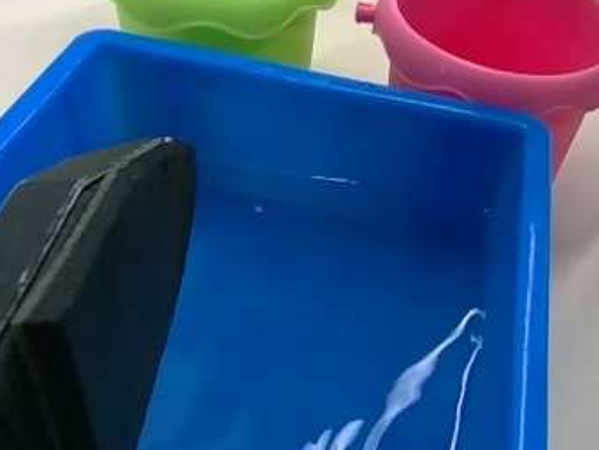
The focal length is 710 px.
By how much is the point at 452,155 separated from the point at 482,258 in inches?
1.96

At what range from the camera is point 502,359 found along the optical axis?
222 millimetres

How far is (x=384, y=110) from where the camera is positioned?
294 mm

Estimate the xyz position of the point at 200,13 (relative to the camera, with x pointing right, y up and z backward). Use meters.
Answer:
(-0.043, 0.093, -0.315)

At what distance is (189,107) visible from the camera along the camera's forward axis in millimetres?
315

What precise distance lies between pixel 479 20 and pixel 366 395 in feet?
0.697

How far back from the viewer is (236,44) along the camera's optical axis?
32.8cm

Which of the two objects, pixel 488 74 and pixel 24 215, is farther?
pixel 488 74

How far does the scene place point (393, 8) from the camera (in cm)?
31.3

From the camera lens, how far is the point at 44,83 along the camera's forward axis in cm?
28.5

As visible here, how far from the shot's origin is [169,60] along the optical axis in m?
0.300

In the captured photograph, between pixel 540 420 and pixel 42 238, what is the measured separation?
6.31 inches

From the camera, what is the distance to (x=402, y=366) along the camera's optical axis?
0.891 ft

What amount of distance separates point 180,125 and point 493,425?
0.188 metres

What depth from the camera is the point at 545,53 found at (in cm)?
35.9

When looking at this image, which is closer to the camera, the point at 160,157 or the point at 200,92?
the point at 160,157

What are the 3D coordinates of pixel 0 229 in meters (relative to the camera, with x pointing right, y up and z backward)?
(-0.028, 0.000, -0.071)

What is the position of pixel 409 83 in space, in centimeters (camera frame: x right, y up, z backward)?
(4.8, 6.2, -30.7)

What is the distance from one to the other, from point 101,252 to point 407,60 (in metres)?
0.253
